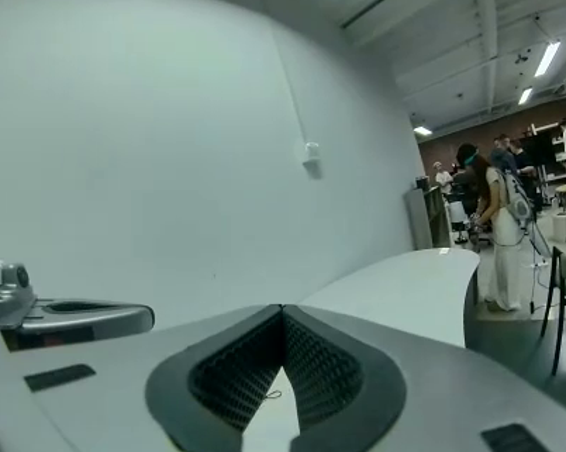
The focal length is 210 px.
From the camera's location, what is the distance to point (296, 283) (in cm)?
81.1

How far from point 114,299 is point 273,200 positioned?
1.895ft

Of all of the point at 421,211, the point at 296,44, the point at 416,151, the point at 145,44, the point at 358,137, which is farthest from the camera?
the point at 416,151

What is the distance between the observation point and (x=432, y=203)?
1674 mm

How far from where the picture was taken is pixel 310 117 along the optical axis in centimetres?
94.4

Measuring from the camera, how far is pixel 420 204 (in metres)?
1.469

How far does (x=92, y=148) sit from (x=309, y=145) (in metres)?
0.756

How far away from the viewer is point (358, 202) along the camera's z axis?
112.4 centimetres

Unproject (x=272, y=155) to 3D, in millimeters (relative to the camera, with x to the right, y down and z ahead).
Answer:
(-41, -268, 786)

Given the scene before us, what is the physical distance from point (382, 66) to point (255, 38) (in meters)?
1.791

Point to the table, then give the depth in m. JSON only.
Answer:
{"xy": [409, 279], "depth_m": 0.733}

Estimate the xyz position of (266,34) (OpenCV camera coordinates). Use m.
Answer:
(-0.084, -0.943, 0.813)

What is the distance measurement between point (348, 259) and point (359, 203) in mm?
325

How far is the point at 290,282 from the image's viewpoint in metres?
0.794

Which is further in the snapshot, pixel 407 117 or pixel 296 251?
pixel 407 117

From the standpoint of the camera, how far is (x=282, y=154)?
2.681 ft

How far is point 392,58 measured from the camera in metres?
1.893

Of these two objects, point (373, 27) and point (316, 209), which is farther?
point (373, 27)
